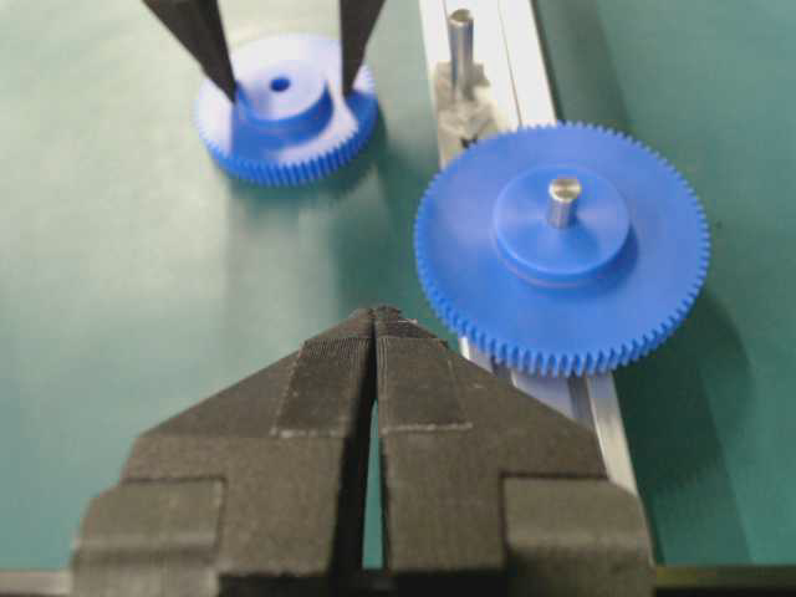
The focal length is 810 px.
The span of the small gear seen at column 291, row 129 from edge to edge is 95 mm.
distance from the large gear seen at column 578, row 299 to the small gear seen at column 291, row 129 is roughly 184 mm
Side to side, the width of the large gear seen at column 578, row 299 is about 119 mm.
For the small gear seen at column 291, row 129 versus the large gear seen at column 578, row 299, the deeper object is the small gear.
